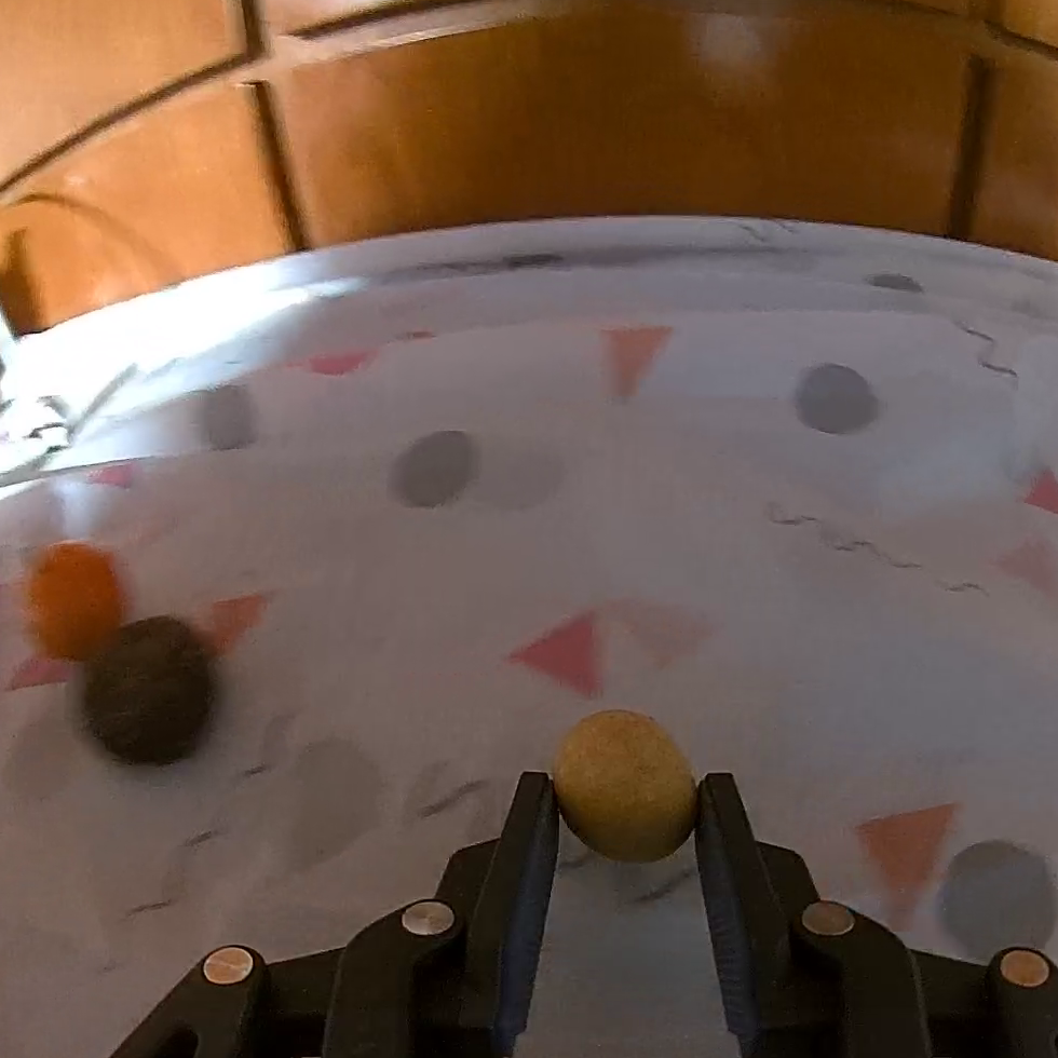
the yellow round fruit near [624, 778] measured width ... 2.5 centimetres
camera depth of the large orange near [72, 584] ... 14.9 centimetres
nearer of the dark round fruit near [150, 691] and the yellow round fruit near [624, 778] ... The yellow round fruit
